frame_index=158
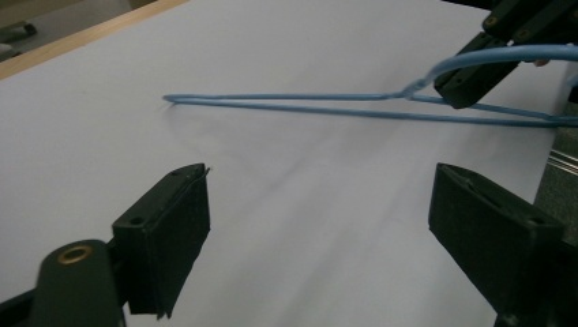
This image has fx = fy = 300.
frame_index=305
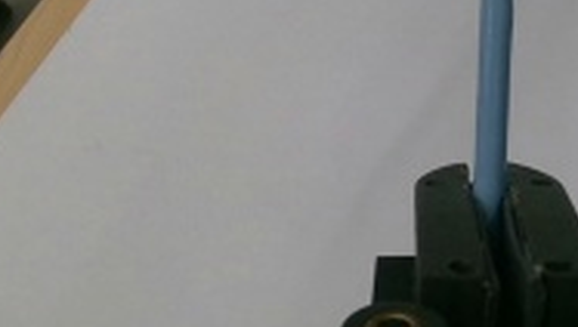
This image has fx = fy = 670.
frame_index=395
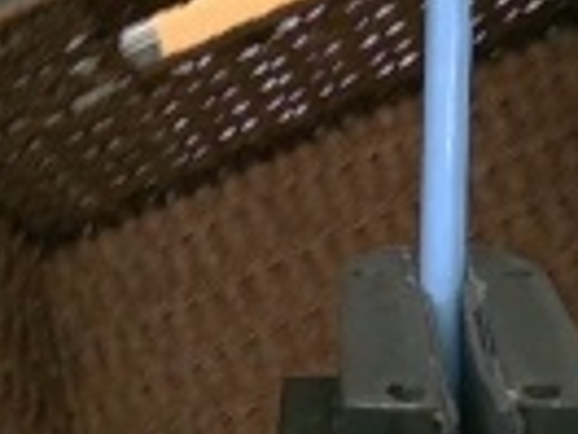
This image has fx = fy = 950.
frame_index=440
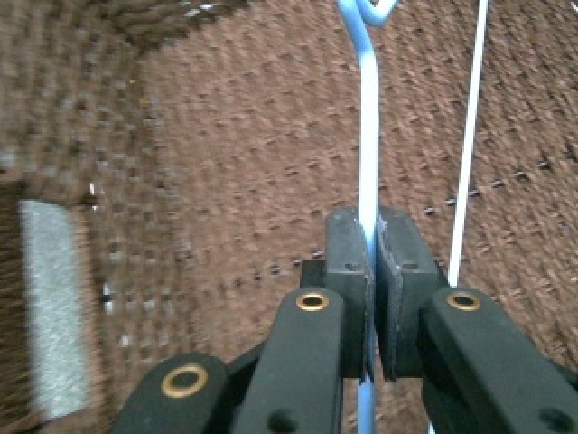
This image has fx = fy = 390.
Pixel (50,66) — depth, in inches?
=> 7.4 in.
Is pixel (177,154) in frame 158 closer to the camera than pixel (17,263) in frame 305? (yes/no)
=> Yes.
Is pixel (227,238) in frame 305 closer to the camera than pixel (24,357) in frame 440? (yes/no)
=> No.
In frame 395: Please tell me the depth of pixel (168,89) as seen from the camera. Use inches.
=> 14.7 in.
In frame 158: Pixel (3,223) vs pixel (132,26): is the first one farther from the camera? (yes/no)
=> No.
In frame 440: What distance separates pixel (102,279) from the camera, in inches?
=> 6.8 in.
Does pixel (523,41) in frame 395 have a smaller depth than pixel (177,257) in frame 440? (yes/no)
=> No.
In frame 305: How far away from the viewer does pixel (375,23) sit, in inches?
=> 11.9 in.
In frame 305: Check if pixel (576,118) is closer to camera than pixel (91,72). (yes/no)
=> Yes.
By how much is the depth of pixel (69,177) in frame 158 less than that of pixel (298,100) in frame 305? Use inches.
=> 2.7 in.
